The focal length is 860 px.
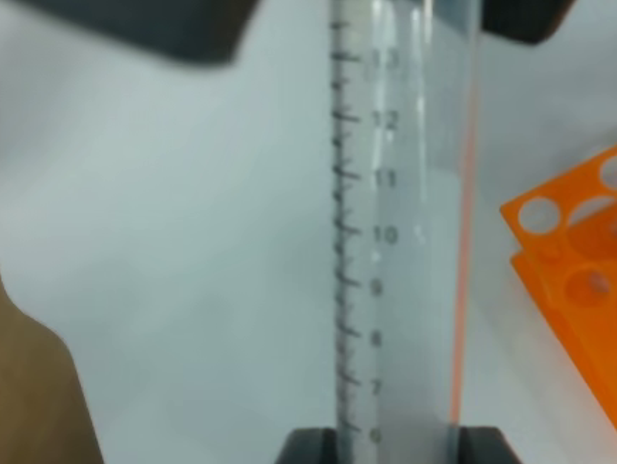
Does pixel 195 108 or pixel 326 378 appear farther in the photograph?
pixel 195 108

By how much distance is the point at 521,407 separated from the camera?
1.183 ft

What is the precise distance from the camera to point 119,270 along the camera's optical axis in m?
0.45

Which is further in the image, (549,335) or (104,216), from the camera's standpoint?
(104,216)

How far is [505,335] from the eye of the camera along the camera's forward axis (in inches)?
14.83

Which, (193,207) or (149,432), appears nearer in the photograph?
(149,432)

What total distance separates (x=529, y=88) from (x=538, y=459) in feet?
0.60

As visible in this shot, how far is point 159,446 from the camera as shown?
0.40 meters

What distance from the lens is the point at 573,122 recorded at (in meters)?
0.41

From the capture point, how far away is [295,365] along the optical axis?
0.40 m

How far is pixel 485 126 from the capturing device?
427 millimetres

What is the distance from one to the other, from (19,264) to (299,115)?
16.8 centimetres

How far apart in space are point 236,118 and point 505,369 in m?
0.20

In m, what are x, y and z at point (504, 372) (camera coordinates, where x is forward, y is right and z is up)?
(0.370, 0.085, -0.061)

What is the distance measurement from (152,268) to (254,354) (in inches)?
3.00

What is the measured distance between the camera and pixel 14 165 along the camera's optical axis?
504 millimetres

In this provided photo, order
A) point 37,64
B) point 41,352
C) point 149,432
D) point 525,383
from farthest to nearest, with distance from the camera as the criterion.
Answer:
1. point 41,352
2. point 37,64
3. point 149,432
4. point 525,383

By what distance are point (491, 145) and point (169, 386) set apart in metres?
0.19

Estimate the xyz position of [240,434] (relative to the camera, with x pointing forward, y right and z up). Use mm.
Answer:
(393, -31, -92)

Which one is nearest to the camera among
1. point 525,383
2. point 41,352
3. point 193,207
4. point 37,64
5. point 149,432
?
point 525,383

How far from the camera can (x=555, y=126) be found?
0.42 meters

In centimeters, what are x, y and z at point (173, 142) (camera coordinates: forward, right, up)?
(47.9, -7.3, 4.8)

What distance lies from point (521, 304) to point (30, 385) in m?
1.06
